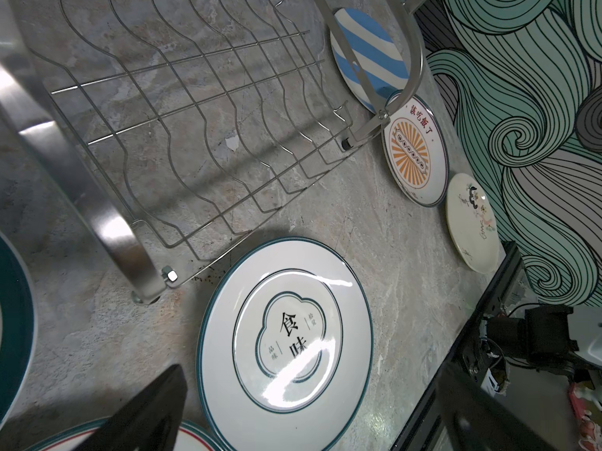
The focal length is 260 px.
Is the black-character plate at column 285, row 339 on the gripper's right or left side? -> left
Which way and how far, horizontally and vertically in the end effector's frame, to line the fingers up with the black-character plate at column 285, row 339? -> left by 26 mm, down by 140 mm
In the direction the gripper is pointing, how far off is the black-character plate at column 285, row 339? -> 136 mm
